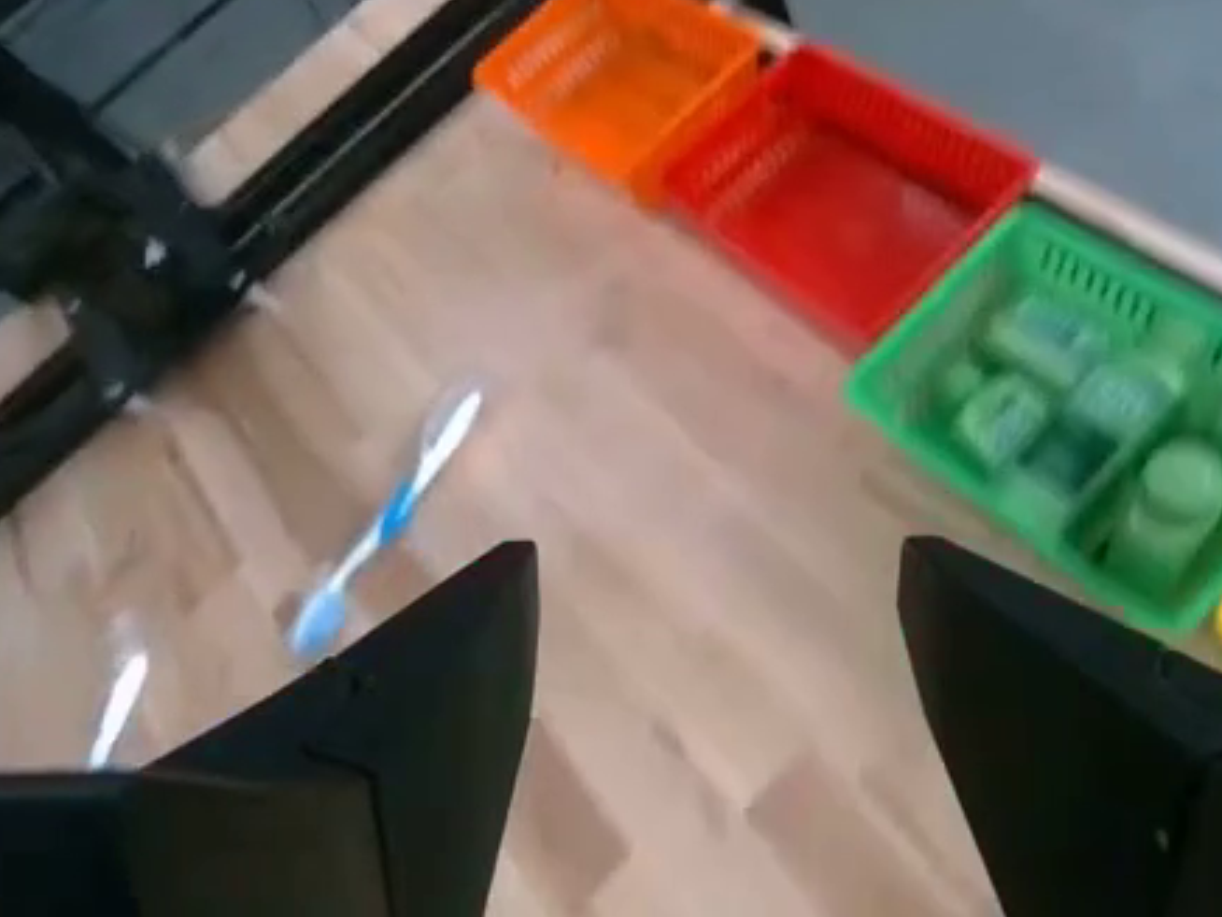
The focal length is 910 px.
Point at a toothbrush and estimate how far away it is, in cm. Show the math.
Pixel: (452, 416)
Edge pixels: (298, 656), (467, 391)
Span in the image = √((467 − 298)² + (656 − 391)²) = 314 px
Physical span ≈ 16.6 cm
Distance = focal length × physical span / span in the image = 910 × 16.6 / 314 = 48.1 cm
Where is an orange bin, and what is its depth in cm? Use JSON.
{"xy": [626, 63], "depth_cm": 58.0}
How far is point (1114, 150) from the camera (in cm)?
139.9
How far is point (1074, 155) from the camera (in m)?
1.417
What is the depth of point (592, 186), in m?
0.552
